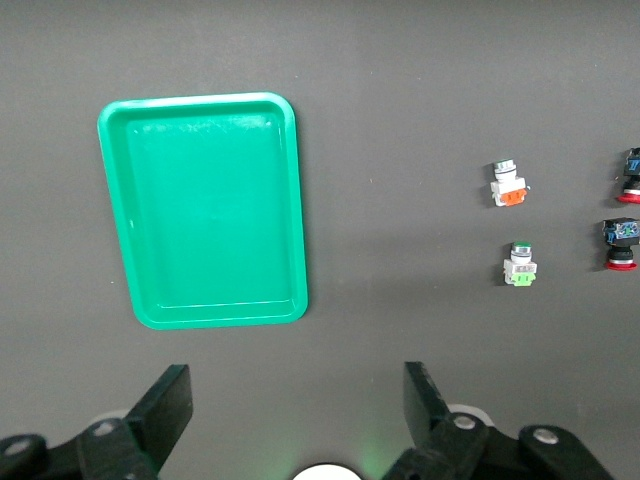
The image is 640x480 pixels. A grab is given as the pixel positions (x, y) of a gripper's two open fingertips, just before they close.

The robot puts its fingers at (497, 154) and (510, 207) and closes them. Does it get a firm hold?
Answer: Yes

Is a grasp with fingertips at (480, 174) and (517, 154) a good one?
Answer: Yes

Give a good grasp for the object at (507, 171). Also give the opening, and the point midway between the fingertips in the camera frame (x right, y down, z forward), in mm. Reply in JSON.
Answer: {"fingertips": [[483, 187], [524, 176]], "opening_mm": 60, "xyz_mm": [262, -91, 559]}

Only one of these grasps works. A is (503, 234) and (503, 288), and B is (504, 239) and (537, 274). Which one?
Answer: B

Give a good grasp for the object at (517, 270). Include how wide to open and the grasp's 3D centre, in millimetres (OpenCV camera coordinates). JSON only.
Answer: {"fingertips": [[497, 261], [536, 260]], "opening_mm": 60, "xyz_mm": [297, 26, 591]}

